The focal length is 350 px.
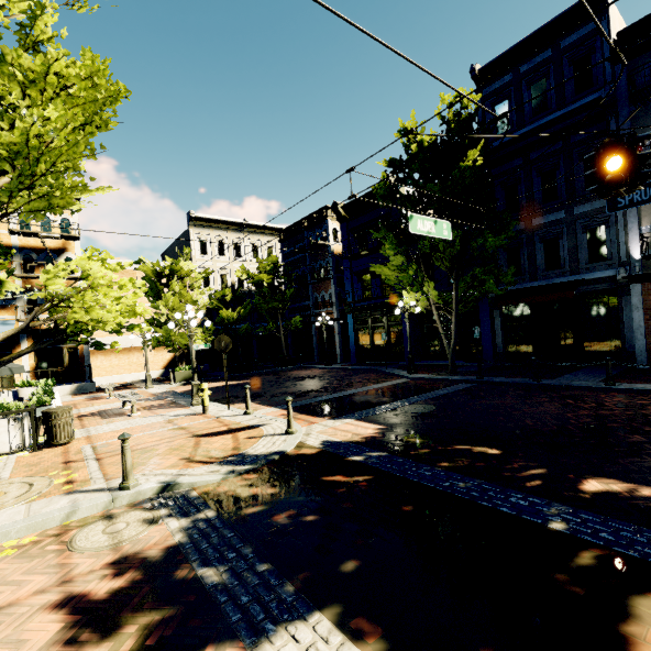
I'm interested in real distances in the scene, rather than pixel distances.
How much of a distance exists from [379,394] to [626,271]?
33.3 ft

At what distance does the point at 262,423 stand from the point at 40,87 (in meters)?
7.80

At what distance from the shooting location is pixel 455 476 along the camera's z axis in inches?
205

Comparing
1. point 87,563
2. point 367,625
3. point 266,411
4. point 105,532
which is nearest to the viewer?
point 367,625

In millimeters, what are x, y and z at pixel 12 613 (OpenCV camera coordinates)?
(-2888, 2663, 3255)

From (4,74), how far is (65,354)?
22.1 metres

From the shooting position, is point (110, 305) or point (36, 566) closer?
point (36, 566)

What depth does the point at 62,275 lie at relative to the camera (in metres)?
5.53

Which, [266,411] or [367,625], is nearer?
[367,625]

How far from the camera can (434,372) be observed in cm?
1642

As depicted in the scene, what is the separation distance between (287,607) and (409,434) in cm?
504

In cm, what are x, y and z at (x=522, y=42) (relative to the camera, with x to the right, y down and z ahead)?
(853, -1217, 1530)

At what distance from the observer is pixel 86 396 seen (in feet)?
61.5

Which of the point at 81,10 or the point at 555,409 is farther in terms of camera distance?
the point at 555,409

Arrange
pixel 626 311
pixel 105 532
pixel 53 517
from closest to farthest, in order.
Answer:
pixel 105 532 → pixel 53 517 → pixel 626 311

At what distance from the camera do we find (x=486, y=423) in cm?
781

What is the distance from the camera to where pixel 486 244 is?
13.4 m

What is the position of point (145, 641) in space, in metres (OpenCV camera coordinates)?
(-1.43, 2.52, 2.77)

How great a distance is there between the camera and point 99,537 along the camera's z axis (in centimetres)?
444

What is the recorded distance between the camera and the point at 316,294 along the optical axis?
28.9 meters

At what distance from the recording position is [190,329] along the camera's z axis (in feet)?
42.6

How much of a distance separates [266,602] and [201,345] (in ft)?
36.4

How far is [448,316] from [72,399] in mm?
18777
